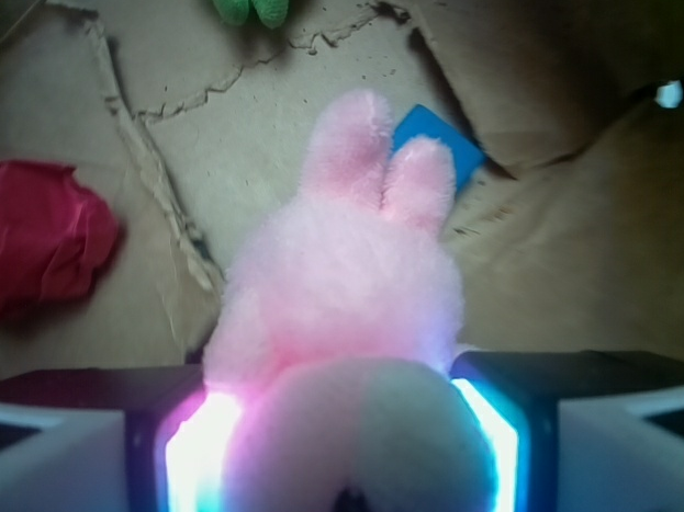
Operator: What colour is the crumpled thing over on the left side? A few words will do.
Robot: Deep pinkish red
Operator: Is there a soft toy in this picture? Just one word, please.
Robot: Yes
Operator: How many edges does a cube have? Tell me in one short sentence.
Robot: A cube has twelve edges.
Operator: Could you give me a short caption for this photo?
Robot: Plush toy between glowing gripper jaws
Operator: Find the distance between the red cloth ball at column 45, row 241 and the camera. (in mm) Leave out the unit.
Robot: 93
